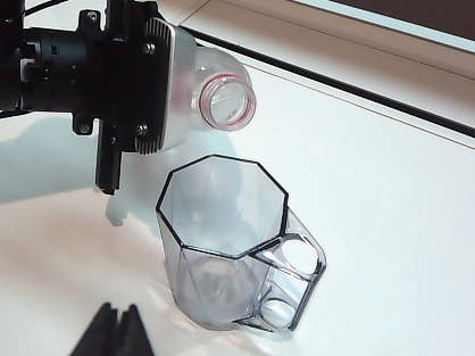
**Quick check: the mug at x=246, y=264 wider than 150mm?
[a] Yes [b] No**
[b]

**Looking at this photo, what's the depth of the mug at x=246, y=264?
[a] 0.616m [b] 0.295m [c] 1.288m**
[b]

